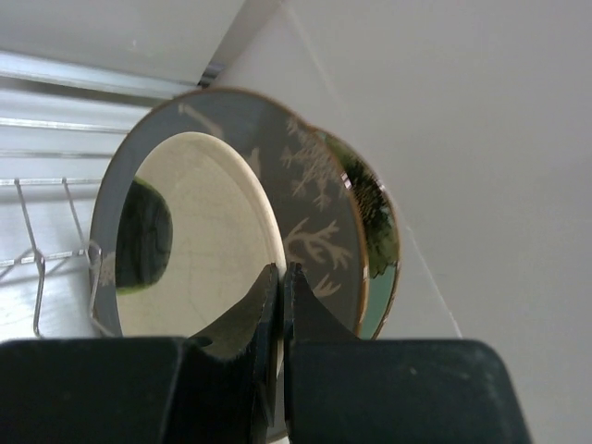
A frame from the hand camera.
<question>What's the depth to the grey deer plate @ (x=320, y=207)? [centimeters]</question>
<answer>18.8 cm</answer>
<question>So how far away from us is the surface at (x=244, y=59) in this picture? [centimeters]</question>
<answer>46.7 cm</answer>
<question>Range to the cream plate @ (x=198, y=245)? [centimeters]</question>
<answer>19.8 cm</answer>
